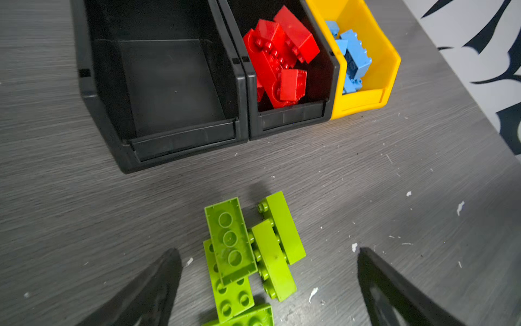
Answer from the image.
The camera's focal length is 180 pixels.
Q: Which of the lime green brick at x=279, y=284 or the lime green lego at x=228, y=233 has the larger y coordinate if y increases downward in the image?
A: the lime green brick
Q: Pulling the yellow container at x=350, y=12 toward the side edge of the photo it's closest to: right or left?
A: right
